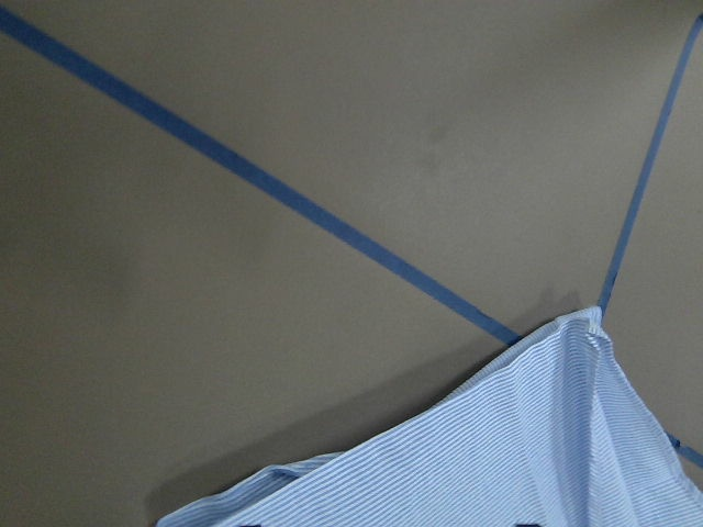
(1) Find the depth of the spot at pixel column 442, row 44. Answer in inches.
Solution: 12.3 inches
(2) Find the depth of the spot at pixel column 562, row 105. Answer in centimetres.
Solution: 35.7 centimetres
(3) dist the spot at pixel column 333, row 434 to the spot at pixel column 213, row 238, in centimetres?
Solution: 12.0 centimetres
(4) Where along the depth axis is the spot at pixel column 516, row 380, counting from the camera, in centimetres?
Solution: 30.6 centimetres
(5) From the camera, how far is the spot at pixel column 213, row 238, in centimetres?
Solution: 24.9 centimetres
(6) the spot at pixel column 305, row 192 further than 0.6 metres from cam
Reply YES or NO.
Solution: NO
